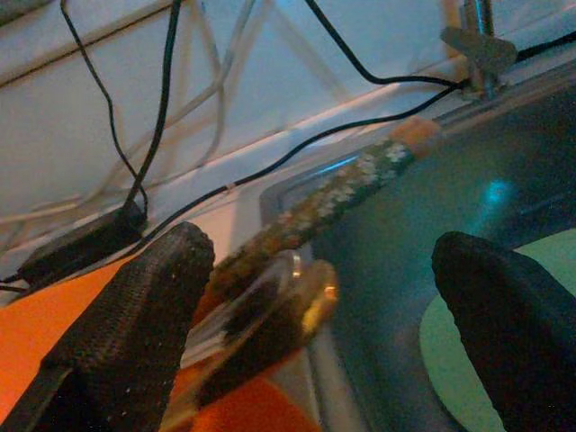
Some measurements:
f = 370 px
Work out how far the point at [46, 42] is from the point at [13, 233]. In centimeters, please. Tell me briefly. I get 23.7 cm.
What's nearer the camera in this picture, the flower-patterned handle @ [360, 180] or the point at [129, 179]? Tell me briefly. The closer one is the flower-patterned handle @ [360, 180].
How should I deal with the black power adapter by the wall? Keep it and its cables dry and away from the sink, and unplug it before moving it with dry hands.
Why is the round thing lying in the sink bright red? It isn't red; the round thing in the sink is pale green.
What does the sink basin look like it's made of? It looks like metal, probably stainless steel.
